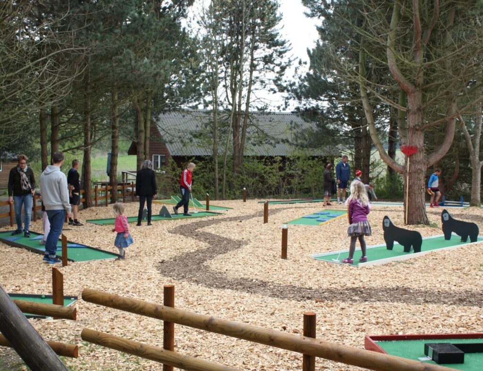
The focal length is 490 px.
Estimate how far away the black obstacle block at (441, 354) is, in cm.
433.2
